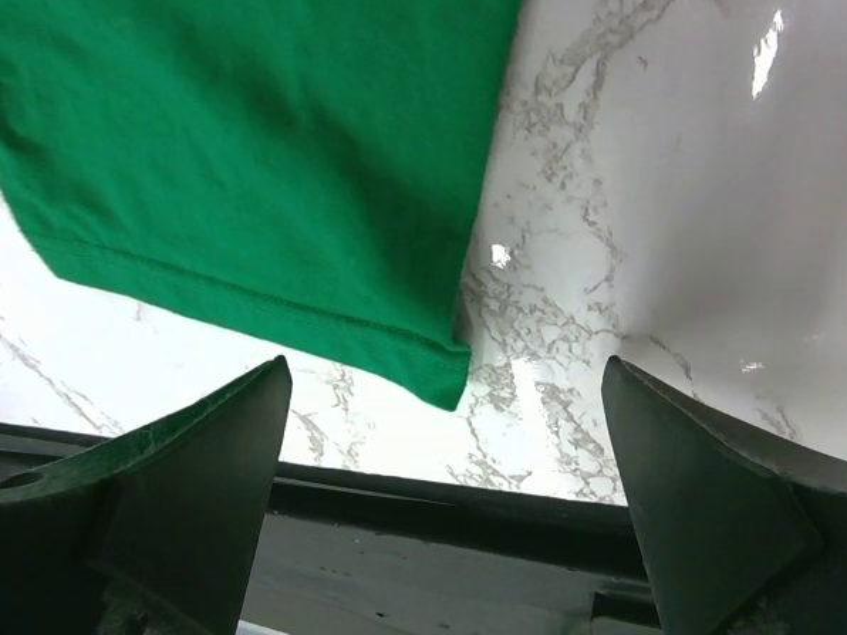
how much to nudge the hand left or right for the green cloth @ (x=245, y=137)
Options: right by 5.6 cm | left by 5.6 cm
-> left by 5.6 cm
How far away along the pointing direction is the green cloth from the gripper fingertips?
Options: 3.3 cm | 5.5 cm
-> 5.5 cm
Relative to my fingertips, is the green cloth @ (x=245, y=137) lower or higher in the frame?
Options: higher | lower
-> higher
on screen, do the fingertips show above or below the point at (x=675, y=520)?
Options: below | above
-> above
